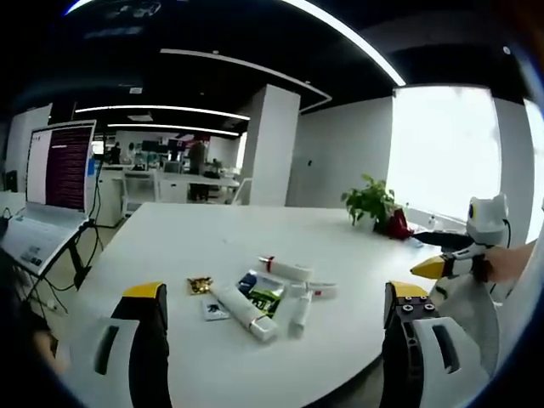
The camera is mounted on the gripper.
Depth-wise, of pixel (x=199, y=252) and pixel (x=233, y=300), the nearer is pixel (x=233, y=300).
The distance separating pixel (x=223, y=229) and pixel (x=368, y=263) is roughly 625 mm.
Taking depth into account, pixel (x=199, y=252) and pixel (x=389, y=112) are 3047 mm apart.
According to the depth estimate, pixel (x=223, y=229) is 770 mm from the camera.
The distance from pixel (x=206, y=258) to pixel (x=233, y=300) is 220 mm.
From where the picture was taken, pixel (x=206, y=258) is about 502 mm away.
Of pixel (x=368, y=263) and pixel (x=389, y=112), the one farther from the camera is pixel (x=389, y=112).
